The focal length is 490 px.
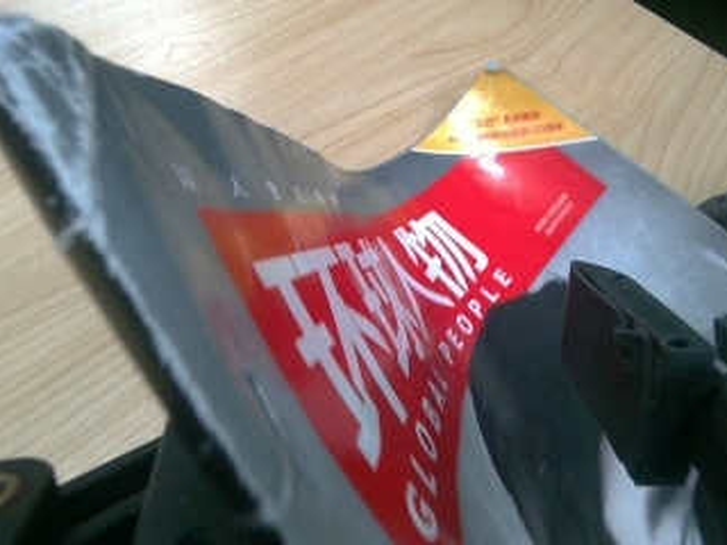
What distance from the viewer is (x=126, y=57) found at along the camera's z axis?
0.19 meters

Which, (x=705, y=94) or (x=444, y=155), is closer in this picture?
(x=444, y=155)

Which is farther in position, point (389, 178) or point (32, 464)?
point (389, 178)

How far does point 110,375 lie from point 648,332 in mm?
125

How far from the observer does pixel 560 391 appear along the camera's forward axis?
129 mm

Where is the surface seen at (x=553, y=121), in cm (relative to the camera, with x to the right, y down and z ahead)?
(7.2, -5.8, 18.2)

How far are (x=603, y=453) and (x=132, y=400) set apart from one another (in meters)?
0.12

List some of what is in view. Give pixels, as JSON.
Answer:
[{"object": "magazine", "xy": [403, 282]}]

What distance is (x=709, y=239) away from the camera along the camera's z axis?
0.17 meters

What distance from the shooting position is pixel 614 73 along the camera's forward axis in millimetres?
238

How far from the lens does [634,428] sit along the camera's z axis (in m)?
0.07

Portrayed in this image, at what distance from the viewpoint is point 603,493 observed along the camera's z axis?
0.357 ft

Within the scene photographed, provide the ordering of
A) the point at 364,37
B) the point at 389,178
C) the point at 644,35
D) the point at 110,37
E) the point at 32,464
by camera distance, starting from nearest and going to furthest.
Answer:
the point at 32,464 → the point at 389,178 → the point at 110,37 → the point at 364,37 → the point at 644,35

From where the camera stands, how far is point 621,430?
7.4cm

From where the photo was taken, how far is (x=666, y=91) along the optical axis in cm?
23.7

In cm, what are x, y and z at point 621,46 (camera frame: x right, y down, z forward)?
(13.9, -12.2, 25.2)

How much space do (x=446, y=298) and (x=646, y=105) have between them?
0.17 meters
